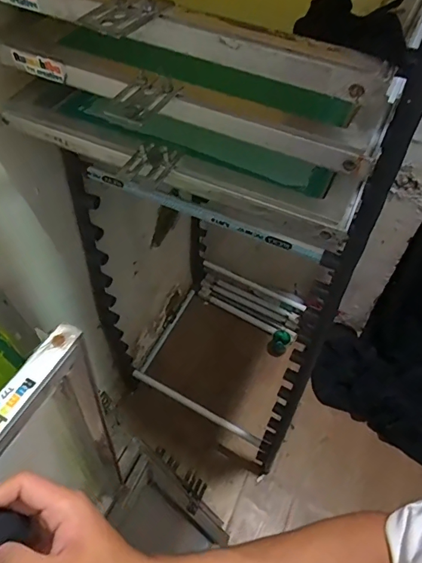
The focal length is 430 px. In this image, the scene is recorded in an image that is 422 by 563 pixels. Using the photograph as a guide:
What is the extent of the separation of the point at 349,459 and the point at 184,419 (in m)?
0.571

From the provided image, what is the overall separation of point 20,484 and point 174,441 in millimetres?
1165

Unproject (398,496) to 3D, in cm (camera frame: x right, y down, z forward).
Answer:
(59.7, 68.4, 141.3)

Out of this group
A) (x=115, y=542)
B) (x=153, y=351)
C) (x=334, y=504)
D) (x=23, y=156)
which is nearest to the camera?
(x=115, y=542)

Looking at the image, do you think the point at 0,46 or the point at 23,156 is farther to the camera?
the point at 23,156

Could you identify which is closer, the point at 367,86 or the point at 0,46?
the point at 367,86

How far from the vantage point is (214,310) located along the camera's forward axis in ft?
5.686

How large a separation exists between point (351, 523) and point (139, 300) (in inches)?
41.09

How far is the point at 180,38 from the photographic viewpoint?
15.05 inches

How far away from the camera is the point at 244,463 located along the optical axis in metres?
1.395

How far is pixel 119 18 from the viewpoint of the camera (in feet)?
1.252

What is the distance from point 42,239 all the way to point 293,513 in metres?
1.125

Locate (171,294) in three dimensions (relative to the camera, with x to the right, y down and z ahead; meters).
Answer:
(-0.148, 0.047, 1.639)

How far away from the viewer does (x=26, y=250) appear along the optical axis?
79.2cm

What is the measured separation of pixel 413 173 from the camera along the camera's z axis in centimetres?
113.2

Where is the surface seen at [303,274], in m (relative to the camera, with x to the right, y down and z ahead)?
(0.329, -0.024, 1.545)

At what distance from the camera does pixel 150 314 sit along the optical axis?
1500mm

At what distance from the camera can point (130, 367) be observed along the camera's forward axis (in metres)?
1.387

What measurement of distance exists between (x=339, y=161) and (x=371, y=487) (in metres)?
1.340

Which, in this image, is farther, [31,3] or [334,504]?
[334,504]

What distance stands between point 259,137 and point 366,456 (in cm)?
135.2

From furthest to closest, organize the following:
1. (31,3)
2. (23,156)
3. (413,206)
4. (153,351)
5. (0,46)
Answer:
1. (153,351)
2. (413,206)
3. (23,156)
4. (0,46)
5. (31,3)

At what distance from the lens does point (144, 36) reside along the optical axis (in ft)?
1.293
